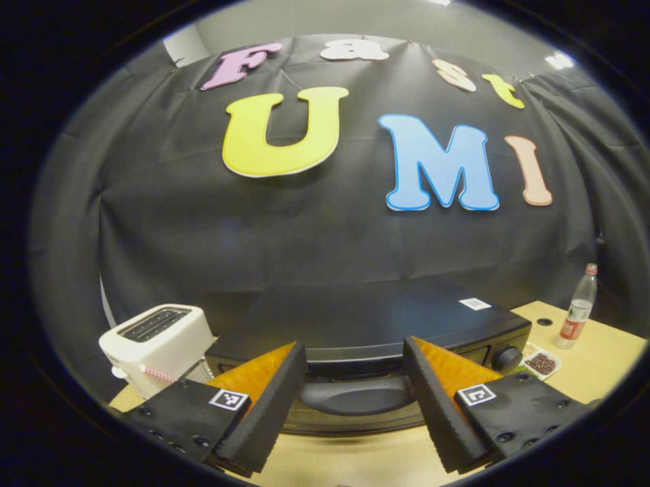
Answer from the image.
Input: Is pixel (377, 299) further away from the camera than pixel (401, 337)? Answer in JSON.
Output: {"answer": true}
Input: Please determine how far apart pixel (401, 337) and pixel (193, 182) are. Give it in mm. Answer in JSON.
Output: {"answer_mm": 578}
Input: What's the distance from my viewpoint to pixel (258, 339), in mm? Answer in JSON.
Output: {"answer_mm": 192}
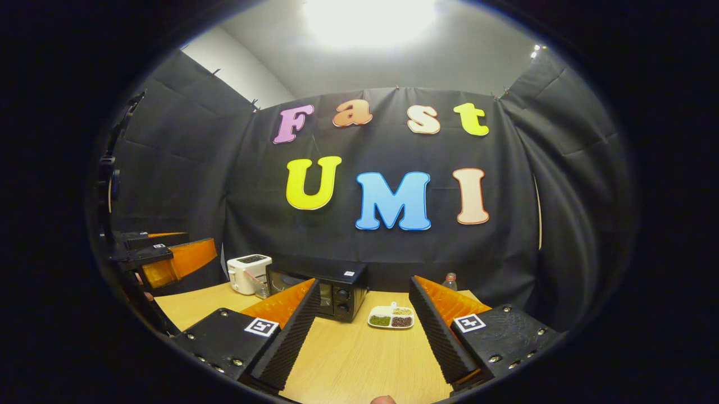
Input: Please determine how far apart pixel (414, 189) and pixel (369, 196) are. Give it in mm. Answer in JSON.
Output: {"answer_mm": 213}
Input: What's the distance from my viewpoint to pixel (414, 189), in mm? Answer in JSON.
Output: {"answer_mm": 793}
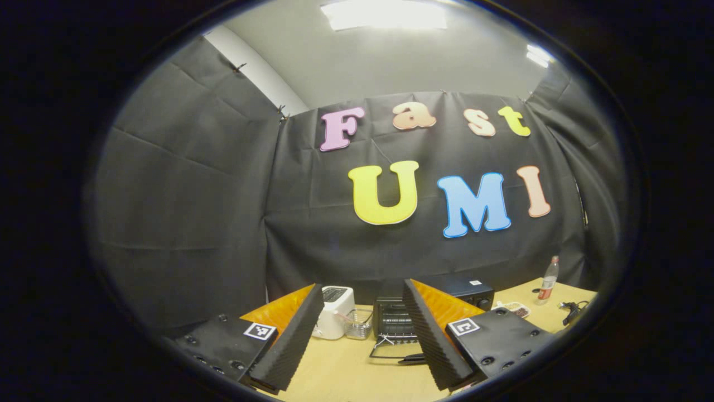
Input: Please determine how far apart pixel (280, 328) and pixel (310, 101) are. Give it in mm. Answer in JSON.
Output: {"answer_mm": 2981}
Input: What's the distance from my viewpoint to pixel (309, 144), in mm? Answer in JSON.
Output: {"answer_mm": 1043}
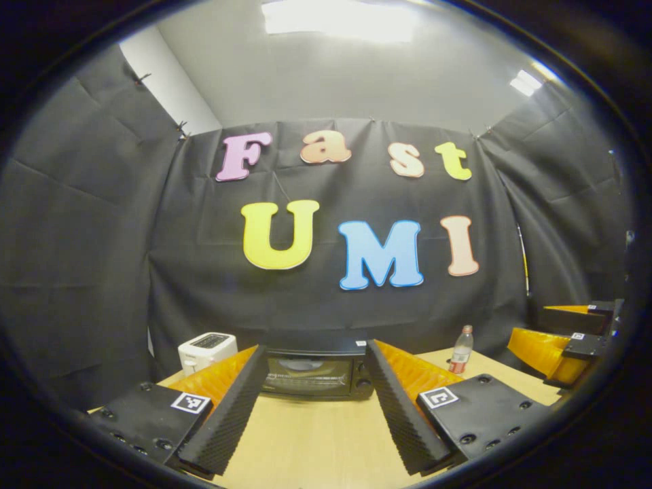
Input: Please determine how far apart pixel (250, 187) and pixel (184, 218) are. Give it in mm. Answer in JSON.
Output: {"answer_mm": 385}
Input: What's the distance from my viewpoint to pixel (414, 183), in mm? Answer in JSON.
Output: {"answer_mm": 1007}
